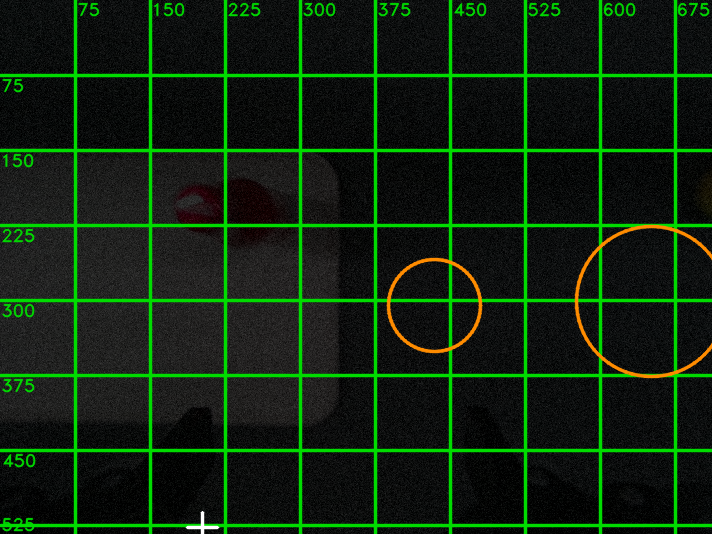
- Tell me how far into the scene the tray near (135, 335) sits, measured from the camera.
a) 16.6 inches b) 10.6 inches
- a) 16.6 inches
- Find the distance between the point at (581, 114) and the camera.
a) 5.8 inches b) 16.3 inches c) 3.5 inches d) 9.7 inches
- b) 16.3 inches
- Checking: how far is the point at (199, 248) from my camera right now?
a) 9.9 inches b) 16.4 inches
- b) 16.4 inches
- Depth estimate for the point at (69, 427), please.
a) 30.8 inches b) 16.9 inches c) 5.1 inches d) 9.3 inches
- b) 16.9 inches
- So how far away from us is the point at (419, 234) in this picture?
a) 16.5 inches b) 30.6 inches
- a) 16.5 inches
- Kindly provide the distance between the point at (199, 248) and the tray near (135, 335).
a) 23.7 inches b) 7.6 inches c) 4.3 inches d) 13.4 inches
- c) 4.3 inches
